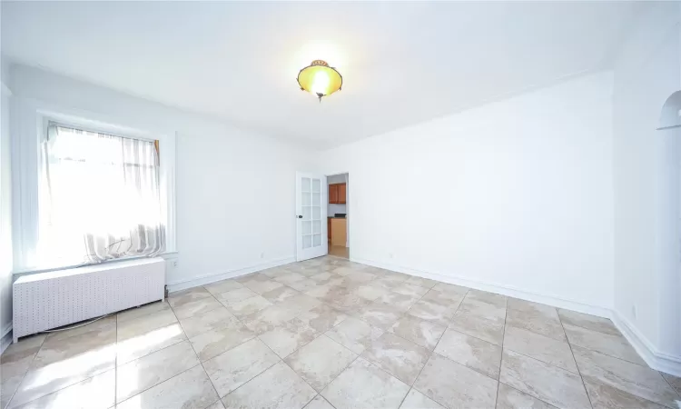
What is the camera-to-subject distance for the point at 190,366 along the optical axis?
1.66 metres

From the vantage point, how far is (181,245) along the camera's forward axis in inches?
128

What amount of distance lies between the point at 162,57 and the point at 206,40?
621 mm

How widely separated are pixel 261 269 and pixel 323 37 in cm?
394

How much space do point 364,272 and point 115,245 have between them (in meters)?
3.75

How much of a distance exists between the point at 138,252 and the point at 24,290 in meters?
0.92

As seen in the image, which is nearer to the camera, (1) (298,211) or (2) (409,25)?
(2) (409,25)

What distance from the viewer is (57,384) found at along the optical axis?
4.93 ft

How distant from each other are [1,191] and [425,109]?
16.0 feet

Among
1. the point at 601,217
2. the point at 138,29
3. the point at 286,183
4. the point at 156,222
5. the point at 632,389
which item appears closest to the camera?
the point at 632,389

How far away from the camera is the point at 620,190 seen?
213 centimetres

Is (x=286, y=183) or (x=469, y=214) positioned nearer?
(x=469, y=214)

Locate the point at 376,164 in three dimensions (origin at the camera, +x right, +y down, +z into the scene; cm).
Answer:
(76, -85, 437)

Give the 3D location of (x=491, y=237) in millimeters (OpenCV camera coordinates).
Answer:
(2210, 484, 3025)

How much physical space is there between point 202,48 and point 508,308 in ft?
14.4

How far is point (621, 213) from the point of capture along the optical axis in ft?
6.95

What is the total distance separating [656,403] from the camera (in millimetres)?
1312

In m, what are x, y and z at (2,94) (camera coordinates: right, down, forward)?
(-3.27, -1.06, 2.00)

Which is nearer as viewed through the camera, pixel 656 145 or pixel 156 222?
pixel 656 145

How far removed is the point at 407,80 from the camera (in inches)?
96.1

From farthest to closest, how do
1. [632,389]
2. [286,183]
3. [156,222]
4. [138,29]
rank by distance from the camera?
1. [286,183]
2. [156,222]
3. [138,29]
4. [632,389]

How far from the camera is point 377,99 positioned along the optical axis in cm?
288

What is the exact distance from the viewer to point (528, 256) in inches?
108
